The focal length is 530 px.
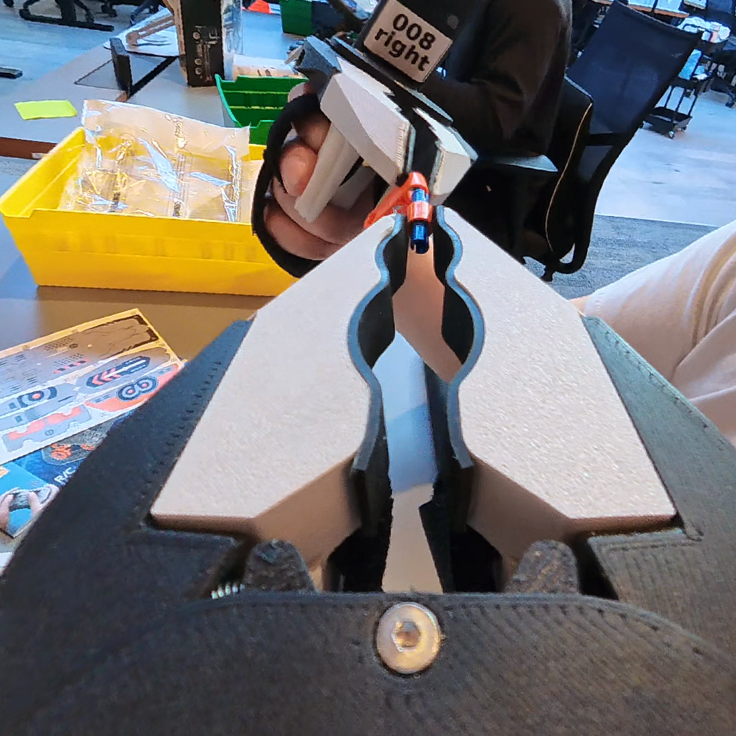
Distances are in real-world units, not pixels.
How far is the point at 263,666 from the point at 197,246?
56.4 centimetres

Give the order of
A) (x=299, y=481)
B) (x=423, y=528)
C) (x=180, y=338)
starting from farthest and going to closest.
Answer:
(x=180, y=338), (x=423, y=528), (x=299, y=481)

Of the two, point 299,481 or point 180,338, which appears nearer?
point 299,481

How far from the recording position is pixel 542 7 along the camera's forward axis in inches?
34.07

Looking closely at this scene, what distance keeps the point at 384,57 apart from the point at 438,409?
1.079 feet

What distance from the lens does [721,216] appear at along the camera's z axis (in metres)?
2.576

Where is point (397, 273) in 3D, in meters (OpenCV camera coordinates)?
(0.008, -0.024, 0.127)

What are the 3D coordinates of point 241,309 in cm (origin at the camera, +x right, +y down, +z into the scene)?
(-13.7, -7.1, 61.2)

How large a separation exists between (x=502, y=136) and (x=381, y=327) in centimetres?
105.7

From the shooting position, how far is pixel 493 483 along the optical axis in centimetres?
7.1

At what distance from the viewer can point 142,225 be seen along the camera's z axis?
1.797 feet

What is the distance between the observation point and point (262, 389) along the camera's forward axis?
0.283ft

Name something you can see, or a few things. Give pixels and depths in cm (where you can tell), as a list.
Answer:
- orange connector (411, 205)
- yellow tray (133, 249): 57.1 cm

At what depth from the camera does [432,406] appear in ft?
1.734

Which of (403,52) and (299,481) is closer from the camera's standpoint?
(299,481)

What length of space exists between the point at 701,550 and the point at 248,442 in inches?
2.27

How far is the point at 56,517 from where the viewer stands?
74 mm

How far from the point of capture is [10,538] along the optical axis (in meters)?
0.424
